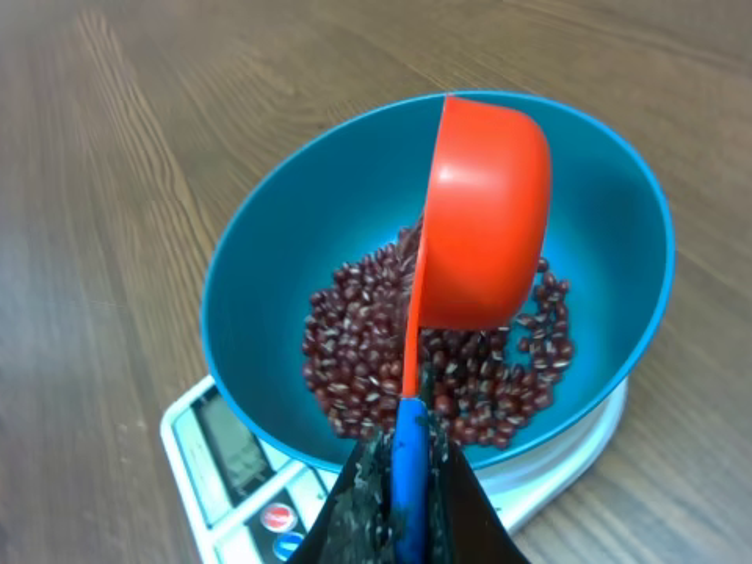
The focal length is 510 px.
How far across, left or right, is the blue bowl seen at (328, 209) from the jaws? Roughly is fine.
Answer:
left 5 centimeters
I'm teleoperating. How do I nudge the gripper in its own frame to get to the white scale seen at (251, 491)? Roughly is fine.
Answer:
left 8 centimeters / down 11 centimeters / forward 10 centimeters
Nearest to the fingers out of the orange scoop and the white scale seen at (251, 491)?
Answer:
the orange scoop
